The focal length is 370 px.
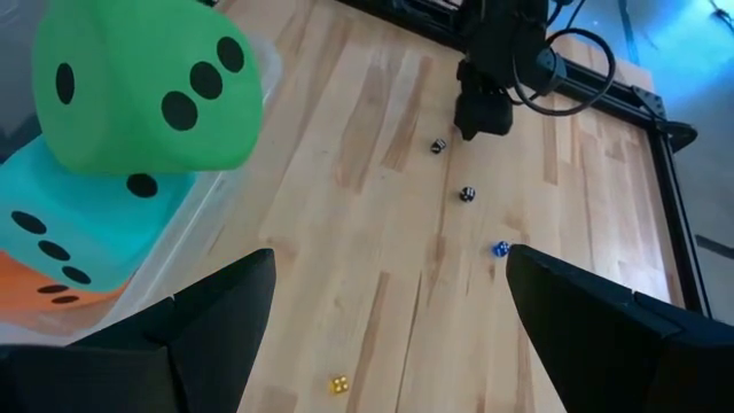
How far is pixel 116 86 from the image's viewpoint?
0.462 ft

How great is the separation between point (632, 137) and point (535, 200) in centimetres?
28.2

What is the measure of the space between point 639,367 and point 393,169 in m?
0.406

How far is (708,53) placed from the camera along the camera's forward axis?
297.0 centimetres

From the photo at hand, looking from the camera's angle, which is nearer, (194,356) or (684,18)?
(194,356)

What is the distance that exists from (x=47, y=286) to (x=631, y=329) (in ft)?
1.101

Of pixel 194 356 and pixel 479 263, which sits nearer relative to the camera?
pixel 194 356

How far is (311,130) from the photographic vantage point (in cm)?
45.7

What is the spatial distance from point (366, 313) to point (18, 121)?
0.329m

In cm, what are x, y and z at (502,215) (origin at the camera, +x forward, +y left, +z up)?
(47.4, -17.5, -1.4)

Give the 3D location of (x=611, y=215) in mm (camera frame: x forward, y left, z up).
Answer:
(527, -351, -15)

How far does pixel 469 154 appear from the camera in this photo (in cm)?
50.9

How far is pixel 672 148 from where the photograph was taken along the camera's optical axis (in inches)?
25.30

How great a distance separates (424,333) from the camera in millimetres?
375

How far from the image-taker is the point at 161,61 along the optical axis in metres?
0.147

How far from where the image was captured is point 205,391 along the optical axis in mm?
69

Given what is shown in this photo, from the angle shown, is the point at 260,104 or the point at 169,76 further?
the point at 260,104

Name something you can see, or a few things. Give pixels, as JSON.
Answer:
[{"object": "clear tub", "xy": [229, 182]}]
